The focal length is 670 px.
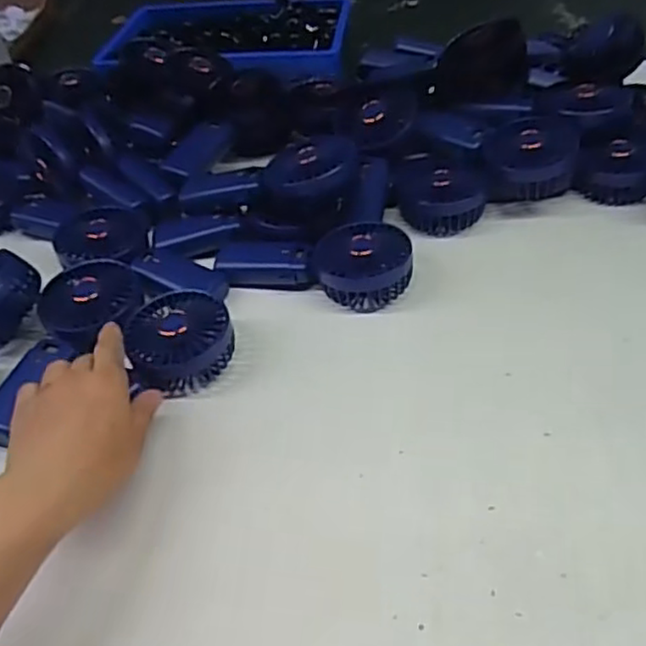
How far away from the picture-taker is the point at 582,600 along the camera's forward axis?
1.326 ft

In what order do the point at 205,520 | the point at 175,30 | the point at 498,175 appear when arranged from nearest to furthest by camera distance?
the point at 205,520
the point at 498,175
the point at 175,30

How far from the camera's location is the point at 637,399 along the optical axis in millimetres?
511

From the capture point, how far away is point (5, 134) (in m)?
0.893

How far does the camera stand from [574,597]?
15.98 inches

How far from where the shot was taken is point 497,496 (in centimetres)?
45.8

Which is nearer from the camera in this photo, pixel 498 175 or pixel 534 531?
pixel 534 531

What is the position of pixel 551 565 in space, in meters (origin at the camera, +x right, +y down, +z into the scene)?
(0.143, 0.151, 0.421)

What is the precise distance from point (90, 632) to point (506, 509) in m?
0.276

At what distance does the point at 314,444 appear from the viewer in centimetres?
50.1

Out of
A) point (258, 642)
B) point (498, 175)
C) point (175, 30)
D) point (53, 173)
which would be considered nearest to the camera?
point (258, 642)

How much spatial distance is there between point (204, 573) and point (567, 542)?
0.767 ft

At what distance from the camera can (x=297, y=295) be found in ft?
2.072

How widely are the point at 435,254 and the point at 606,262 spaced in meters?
0.161

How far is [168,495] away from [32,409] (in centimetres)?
10.9

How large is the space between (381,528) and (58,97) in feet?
2.562

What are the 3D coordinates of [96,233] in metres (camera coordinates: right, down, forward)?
(-0.220, -0.087, 0.652)

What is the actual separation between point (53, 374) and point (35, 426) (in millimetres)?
48

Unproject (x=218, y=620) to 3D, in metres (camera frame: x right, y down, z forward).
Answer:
(-0.064, 0.183, 0.414)

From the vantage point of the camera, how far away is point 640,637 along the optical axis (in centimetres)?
38.6

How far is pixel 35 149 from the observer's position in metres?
0.759

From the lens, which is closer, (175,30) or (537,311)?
(537,311)
